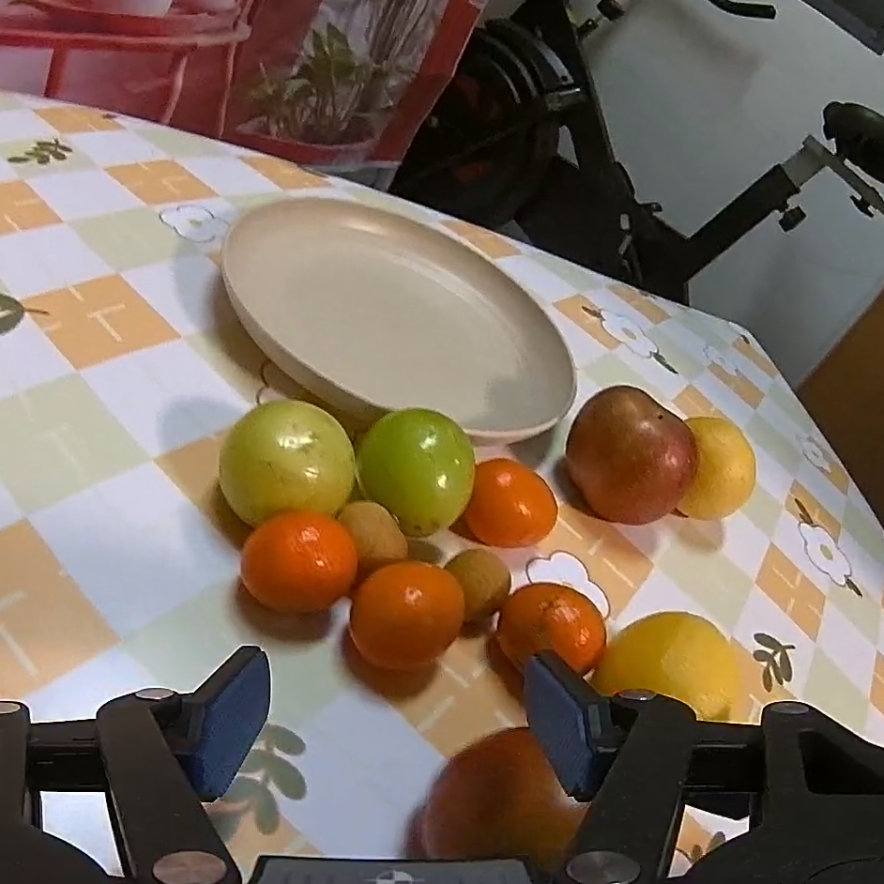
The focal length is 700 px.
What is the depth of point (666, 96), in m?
1.297
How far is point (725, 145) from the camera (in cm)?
126.6
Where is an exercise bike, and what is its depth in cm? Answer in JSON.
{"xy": [485, 161], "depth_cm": 134.0}
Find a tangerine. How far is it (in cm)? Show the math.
Position in the image: (297, 564)
Opposite edges: (241, 561), (357, 561)
Size in pixels = 357 − 241 = 116 px
True size ≈ 3.7 cm
Depth = focal length × true size ÷ size in pixels = 700 × 3.7 ÷ 116 = 22.3 cm
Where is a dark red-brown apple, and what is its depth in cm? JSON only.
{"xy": [632, 458], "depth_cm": 30.7}
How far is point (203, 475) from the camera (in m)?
0.259
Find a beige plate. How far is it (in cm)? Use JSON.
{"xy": [375, 310], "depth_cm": 37.1}
